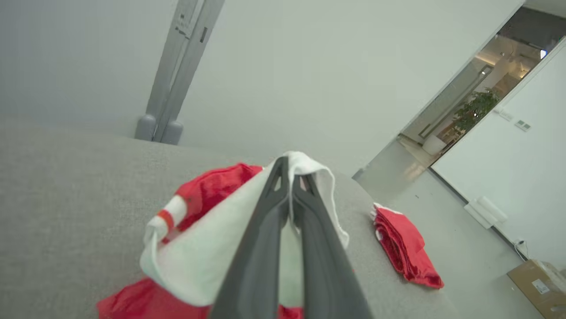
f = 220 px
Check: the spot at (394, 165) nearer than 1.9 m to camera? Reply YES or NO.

NO

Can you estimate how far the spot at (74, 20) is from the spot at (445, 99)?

4.9 m

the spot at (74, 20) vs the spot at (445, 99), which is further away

the spot at (445, 99)

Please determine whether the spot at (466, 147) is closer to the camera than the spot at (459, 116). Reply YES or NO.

YES

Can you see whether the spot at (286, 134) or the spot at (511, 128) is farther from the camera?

the spot at (511, 128)

